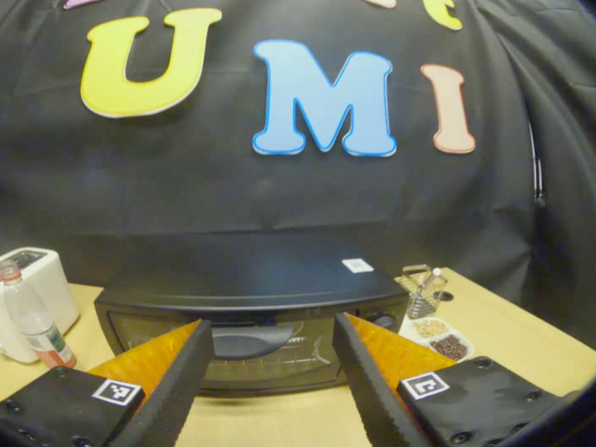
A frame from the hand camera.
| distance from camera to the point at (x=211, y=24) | 18.7 inches |
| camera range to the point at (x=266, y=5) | 19.8 inches |
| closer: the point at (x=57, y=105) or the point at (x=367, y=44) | the point at (x=57, y=105) |
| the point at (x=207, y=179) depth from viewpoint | 22.5 inches |
